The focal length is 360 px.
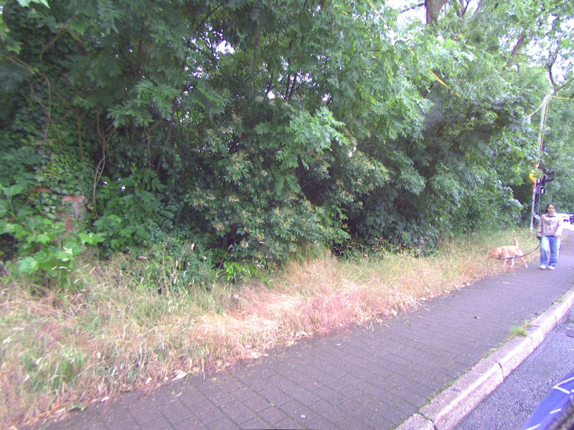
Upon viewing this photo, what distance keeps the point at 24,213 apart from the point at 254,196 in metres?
2.56

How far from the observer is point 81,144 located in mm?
3983

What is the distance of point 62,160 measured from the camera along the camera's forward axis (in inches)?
153

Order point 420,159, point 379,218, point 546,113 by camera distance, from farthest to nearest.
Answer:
point 546,113, point 379,218, point 420,159

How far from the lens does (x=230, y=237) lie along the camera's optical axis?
5952 millimetres

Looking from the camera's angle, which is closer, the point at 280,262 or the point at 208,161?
the point at 208,161

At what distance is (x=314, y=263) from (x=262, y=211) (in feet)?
4.64

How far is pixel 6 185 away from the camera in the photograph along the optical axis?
355 centimetres

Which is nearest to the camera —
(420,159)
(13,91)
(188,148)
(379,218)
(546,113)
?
(13,91)

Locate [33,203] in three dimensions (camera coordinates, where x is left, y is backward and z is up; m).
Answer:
(2.71, -3.74, 0.12)

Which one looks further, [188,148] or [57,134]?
[188,148]

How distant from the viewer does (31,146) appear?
3.67 meters

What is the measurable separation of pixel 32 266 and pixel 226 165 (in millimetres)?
2140

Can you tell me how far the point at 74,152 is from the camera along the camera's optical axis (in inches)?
157

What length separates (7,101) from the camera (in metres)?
3.78

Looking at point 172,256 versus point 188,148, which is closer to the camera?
point 172,256

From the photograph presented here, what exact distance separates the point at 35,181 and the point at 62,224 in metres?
0.50

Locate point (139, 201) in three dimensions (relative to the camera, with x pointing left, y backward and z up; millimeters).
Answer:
(1827, -4368, 160)

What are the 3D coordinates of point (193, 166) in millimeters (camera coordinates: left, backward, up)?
(1352, -5144, 680)

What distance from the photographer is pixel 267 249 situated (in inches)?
198

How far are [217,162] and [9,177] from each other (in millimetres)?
2196

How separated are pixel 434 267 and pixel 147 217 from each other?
4.80 m

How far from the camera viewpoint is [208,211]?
4.74 m
